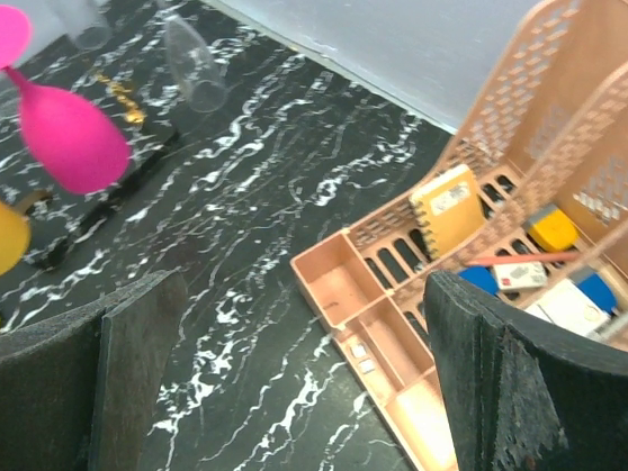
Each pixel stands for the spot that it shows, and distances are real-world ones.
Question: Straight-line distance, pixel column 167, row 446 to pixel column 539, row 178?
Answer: 461 millimeters

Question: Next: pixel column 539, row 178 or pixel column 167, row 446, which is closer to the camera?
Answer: Pixel column 539, row 178

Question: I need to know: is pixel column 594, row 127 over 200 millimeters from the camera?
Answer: Yep

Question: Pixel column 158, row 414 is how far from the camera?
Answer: 485 millimeters

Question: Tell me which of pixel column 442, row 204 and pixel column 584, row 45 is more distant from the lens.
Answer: Pixel column 442, row 204

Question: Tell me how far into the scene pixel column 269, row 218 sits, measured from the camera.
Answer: 577 millimeters

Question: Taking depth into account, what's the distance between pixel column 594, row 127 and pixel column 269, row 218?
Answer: 370 millimeters

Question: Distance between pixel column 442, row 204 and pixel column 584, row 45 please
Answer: 197 millimeters

